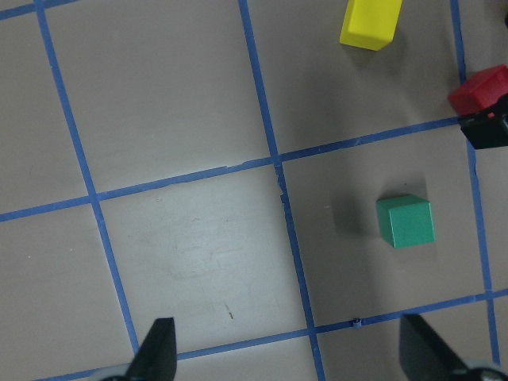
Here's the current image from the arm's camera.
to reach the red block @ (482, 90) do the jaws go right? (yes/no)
yes

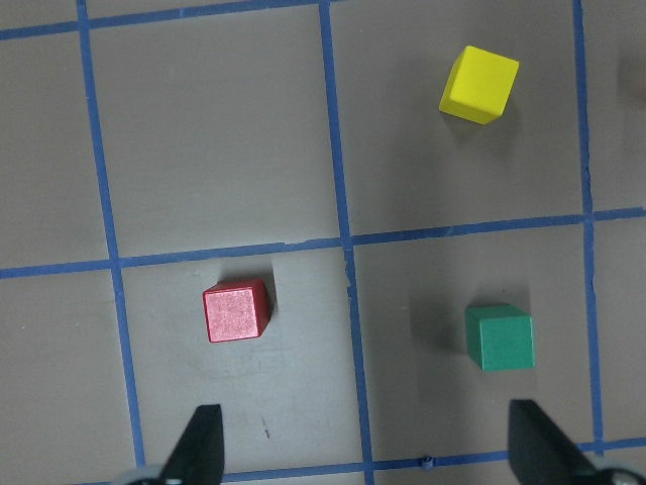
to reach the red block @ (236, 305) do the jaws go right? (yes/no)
no

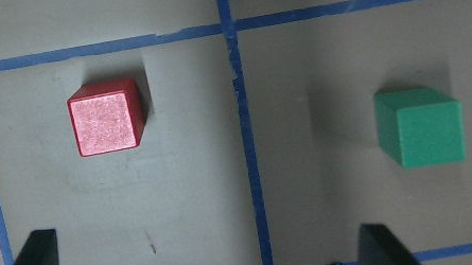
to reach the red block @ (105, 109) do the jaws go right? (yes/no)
no

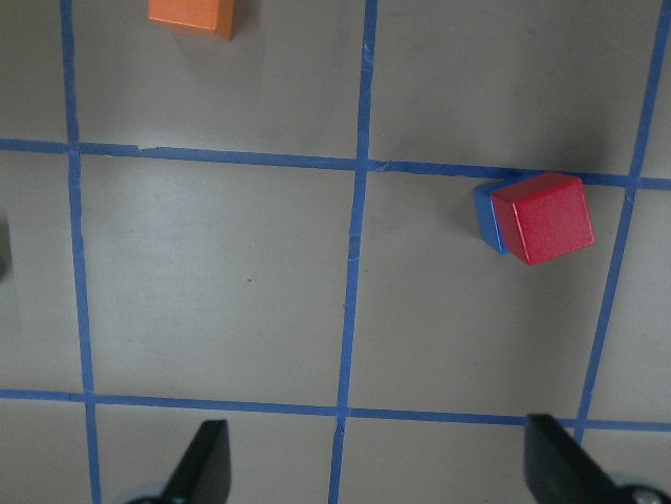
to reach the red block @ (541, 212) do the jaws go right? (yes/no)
yes

